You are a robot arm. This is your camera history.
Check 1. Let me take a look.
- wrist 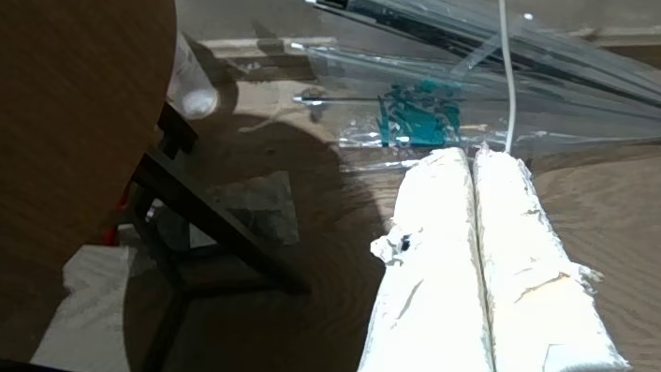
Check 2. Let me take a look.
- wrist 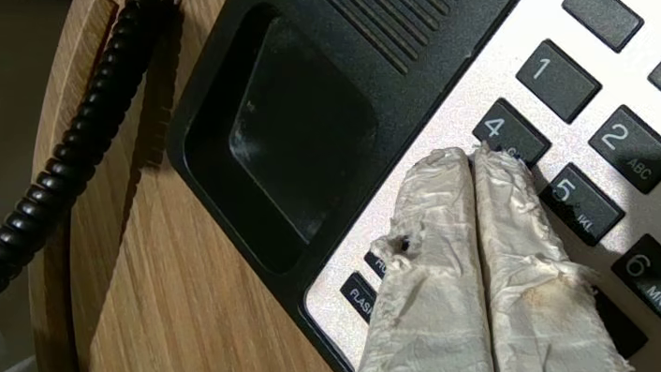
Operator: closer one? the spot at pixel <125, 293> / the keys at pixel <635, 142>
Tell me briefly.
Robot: Should be the keys at pixel <635, 142>.
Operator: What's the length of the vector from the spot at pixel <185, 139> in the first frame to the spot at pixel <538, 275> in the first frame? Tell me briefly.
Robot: Around 82.7 cm.
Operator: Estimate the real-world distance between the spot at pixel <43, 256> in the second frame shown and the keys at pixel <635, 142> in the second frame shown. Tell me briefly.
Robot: It's about 23.8 cm.
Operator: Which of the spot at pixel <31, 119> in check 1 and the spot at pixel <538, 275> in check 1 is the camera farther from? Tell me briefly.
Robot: The spot at pixel <31, 119> in check 1 lies farther out.
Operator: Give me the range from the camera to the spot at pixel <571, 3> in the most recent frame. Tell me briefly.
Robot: Roughly 11.2 cm from the viewpoint.
